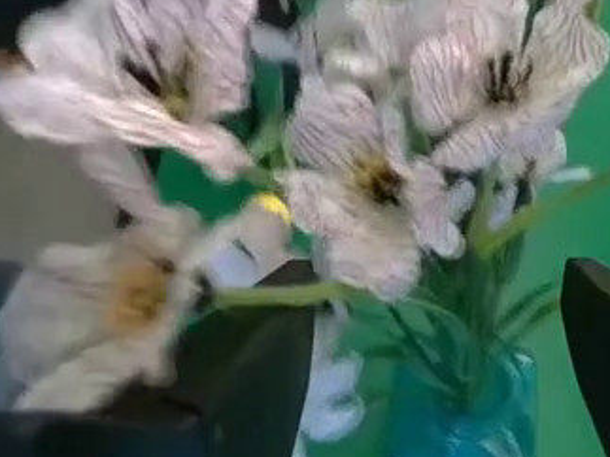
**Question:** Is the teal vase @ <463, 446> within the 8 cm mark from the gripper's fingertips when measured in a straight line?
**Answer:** No

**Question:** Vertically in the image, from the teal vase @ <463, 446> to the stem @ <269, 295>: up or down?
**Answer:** up

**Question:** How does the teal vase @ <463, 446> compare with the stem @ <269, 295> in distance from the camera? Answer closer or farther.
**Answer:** farther

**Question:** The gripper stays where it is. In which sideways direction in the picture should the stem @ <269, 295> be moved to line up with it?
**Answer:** right

